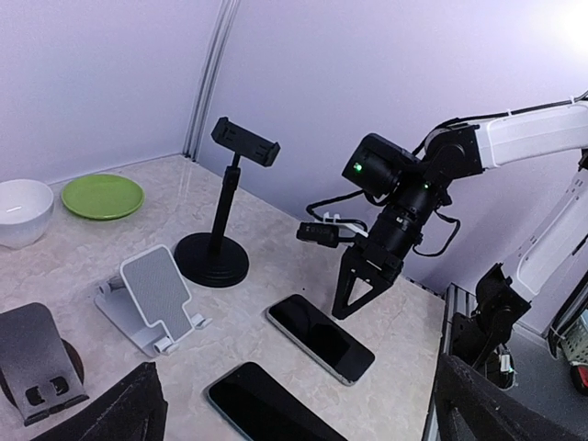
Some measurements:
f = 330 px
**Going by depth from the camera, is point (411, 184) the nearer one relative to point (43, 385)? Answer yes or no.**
No.

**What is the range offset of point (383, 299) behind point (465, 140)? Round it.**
Approximately 21 cm.

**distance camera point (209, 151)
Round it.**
Approximately 84 cm.

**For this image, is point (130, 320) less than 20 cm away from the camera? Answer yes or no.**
No.

